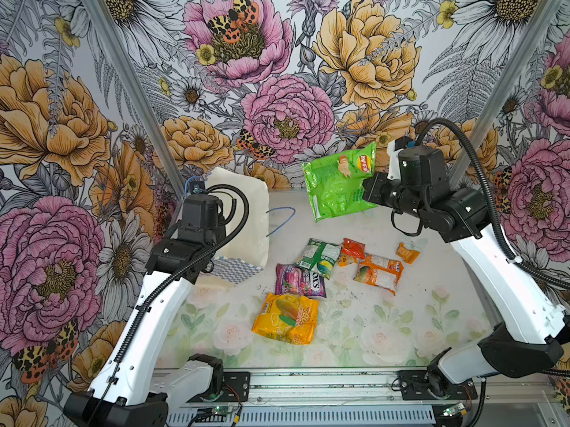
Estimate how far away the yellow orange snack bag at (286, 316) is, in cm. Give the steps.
Endpoints: (280, 340), (292, 293)
True size ≈ 14.0 cm
Size in the image = √((292 − 280)² + (340 − 293)²) = 49 px
Focal length ≈ 280 px
Depth = focal length × true size ÷ size in the image = 280 × 14.0 ÷ 49 = 80.0 cm
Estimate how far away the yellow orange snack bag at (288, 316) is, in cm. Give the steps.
Endpoints: (259, 309), (316, 323)
True size ≈ 17.5 cm
Size in the image = √((316 − 259)² + (323 − 309)²) = 59 px
Depth = focal length × true size ÷ size in the image = 280 × 17.5 ÷ 59 = 83.1 cm
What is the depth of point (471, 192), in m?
0.440
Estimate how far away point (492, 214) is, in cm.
39.3
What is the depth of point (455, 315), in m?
0.889
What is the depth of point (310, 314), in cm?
84.6
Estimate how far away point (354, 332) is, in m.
0.845
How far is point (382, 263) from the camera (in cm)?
97.4
